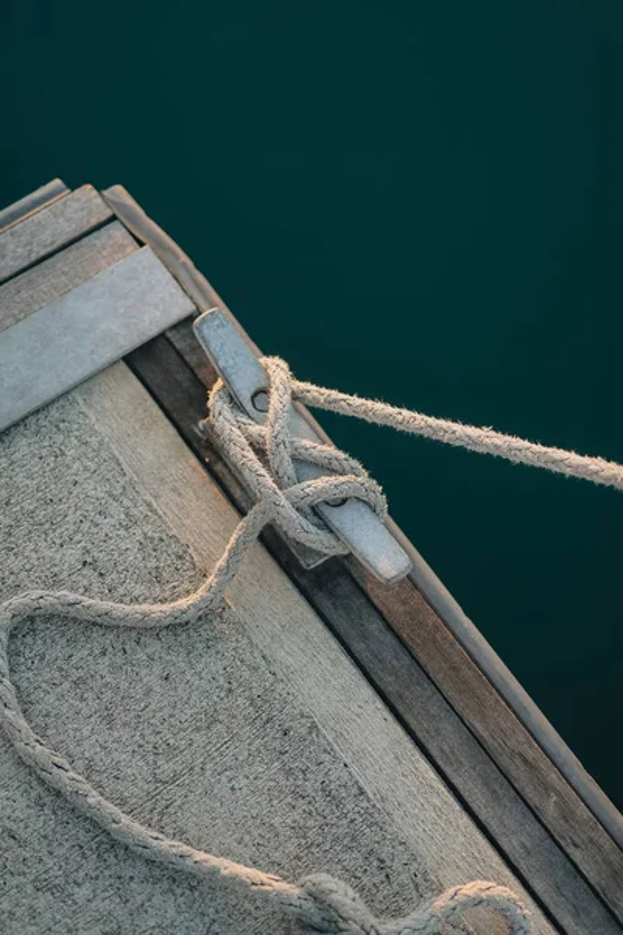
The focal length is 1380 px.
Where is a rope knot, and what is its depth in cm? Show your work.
Pixel: (290, 463)
Edges: (218, 381), (346, 550)
Span in pixels = sqrt((346 - 218)^2 + (550 - 381)^2) = 212 px
Real span: about 26.0 cm
Depth = focal length * real span / span in pixels = 1380 * 26.0 / 212 = 169.2 cm
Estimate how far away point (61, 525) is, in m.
1.731
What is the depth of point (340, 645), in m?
1.720
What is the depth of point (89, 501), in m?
1.748
